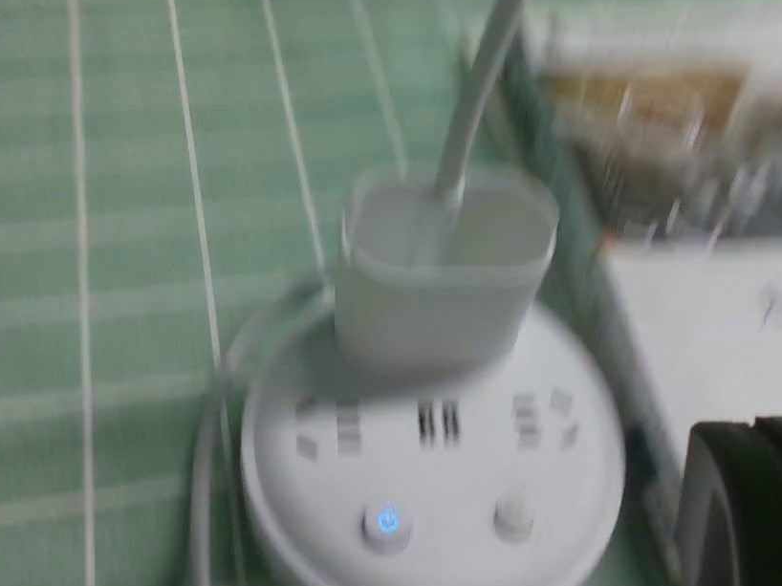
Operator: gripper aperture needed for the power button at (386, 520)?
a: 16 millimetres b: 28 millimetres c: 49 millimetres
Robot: a: 16 millimetres
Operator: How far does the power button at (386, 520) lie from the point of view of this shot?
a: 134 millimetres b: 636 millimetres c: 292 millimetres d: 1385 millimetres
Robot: c: 292 millimetres
